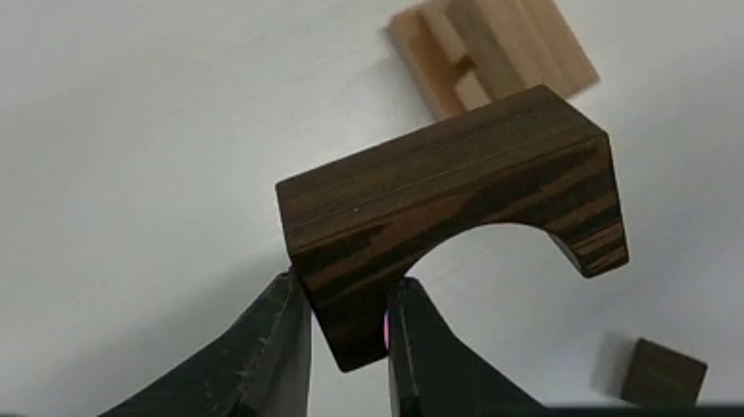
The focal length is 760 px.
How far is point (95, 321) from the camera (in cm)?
31.4
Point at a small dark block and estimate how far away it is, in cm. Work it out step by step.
Pixel: (664, 377)
Edges: (629, 369), (699, 392)
Size in the image = sqrt((699 - 629)^2 + (392 - 369)^2) = 74 px
Actual size ≈ 3.4 cm
Distance = focal length * actual size / size in the image = 760 * 3.4 / 74 = 34.9 cm
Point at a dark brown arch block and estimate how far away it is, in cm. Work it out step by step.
Pixel: (521, 160)
Edges: (303, 281), (612, 162)
Size in the image = sqrt((612 - 303)^2 + (281 - 162)^2) = 331 px
Actual size ≈ 5.8 cm
Distance = focal length * actual size / size in the image = 760 * 5.8 / 331 = 13.3 cm
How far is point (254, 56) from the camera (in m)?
0.340
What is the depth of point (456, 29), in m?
0.309
